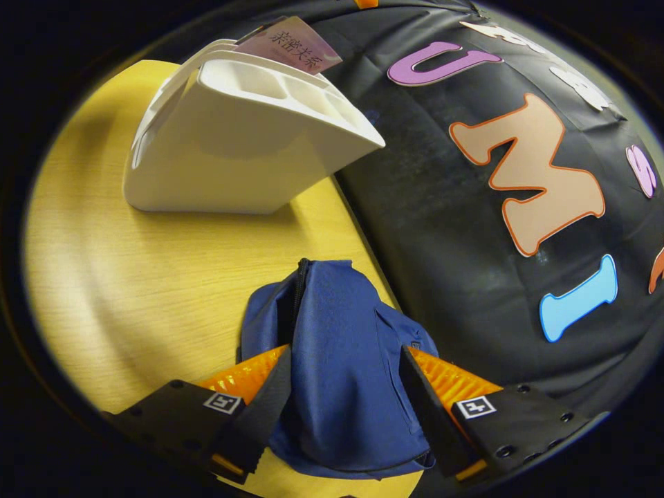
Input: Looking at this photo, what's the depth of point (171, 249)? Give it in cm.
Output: Around 17.3 cm.
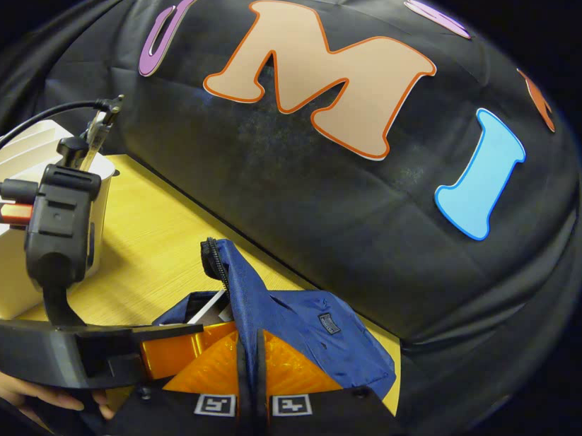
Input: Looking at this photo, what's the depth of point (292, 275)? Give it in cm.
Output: Around 58.2 cm.
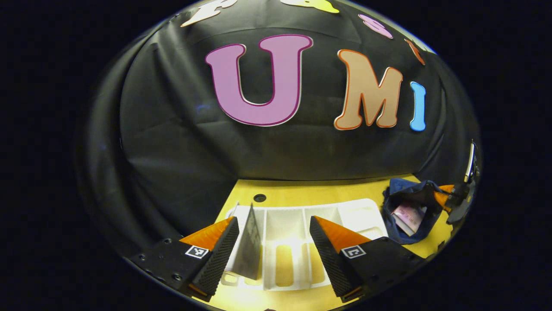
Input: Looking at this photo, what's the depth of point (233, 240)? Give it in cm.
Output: Around 11.1 cm.
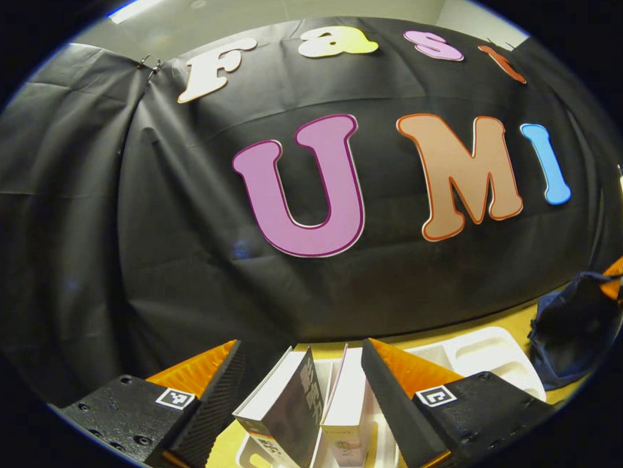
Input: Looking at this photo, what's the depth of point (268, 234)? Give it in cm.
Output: Around 51.6 cm.
